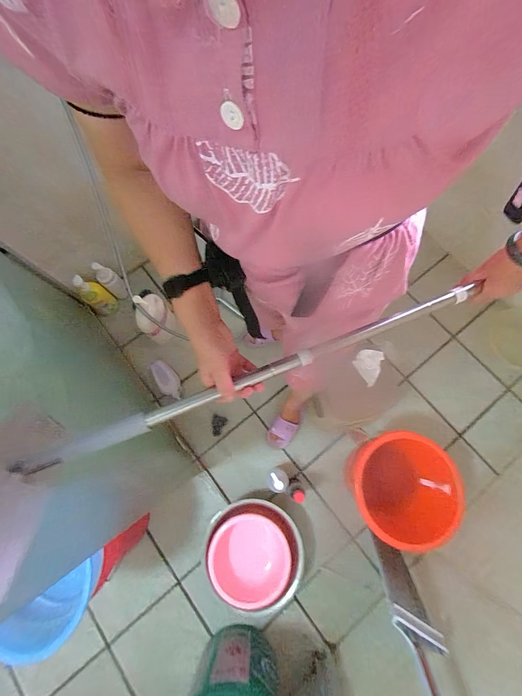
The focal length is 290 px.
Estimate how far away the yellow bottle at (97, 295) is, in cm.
121.8
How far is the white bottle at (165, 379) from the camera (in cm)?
121.8
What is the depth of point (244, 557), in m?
0.99
